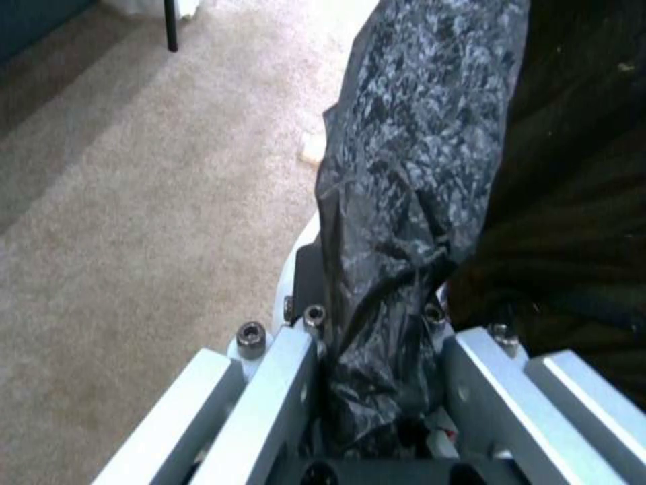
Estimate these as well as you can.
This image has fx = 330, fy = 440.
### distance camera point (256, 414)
6.9 cm.

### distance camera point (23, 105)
64.6 cm.

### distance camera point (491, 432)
7.6 cm.

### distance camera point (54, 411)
41.1 cm.

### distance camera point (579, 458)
6.0 cm.

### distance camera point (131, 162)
64.1 cm.

